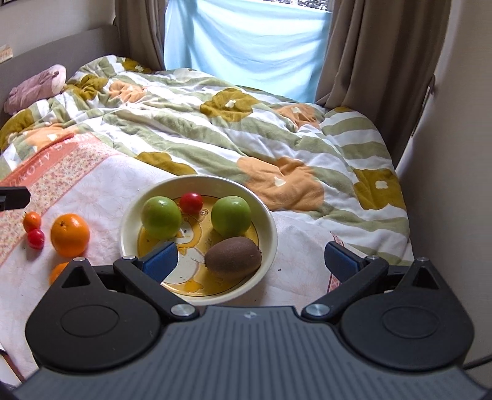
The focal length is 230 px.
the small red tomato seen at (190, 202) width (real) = 3.3 centimeters
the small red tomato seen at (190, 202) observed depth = 30.9 centimeters
